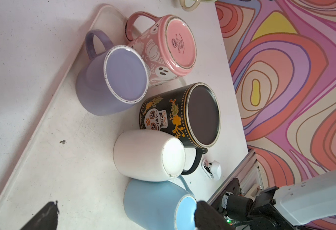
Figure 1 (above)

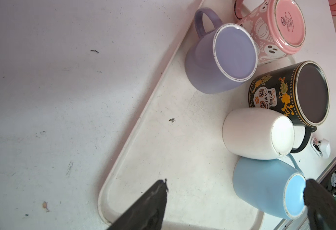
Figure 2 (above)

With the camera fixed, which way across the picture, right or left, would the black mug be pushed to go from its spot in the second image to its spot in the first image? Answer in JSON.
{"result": "left"}
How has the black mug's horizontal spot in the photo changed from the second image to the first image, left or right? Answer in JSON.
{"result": "left"}
